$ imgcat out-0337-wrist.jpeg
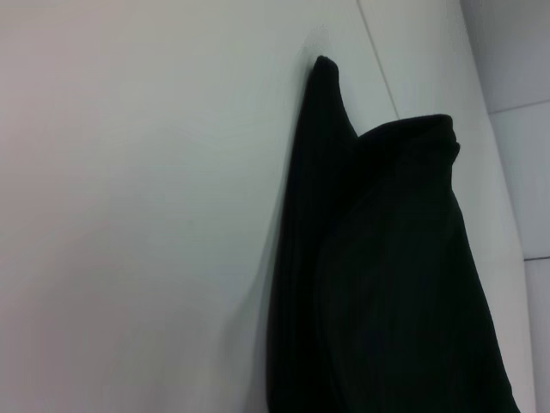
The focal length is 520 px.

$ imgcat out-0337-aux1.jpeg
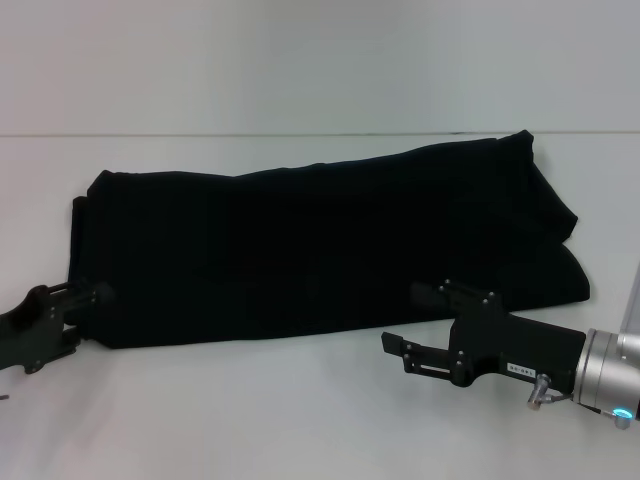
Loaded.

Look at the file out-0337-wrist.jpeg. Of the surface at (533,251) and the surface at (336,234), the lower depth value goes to the surface at (336,234).
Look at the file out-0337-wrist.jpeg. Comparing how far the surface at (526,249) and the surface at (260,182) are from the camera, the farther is the surface at (526,249).
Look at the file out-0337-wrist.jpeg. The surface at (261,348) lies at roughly 19 centimetres from the camera.
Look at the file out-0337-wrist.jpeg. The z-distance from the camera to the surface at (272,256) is 20 centimetres.
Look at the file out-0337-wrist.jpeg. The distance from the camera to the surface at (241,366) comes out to 17 centimetres.
